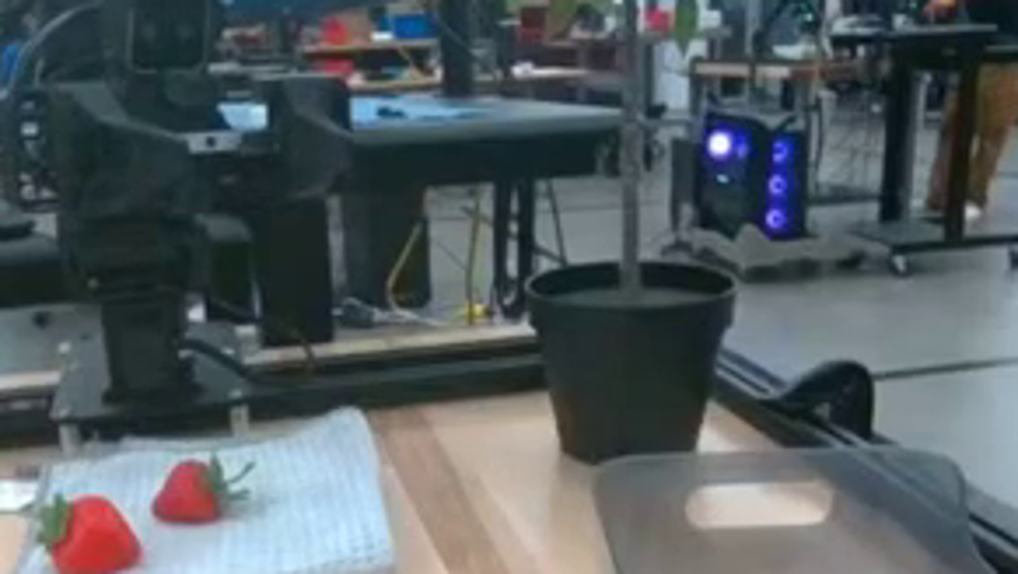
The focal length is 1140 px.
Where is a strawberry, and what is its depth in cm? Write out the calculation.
Position in the image: (92, 540)
Endpoints: (40, 539), (134, 539)
Apparent size = 134 − 40 = 94 px
Physical size ≈ 4.2 cm
Distance = focal length × physical size ÷ apparent size = 1140 × 4.2 ÷ 94 = 50.9 cm
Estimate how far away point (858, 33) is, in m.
4.259
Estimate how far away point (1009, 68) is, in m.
4.396
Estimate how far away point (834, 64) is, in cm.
454.4
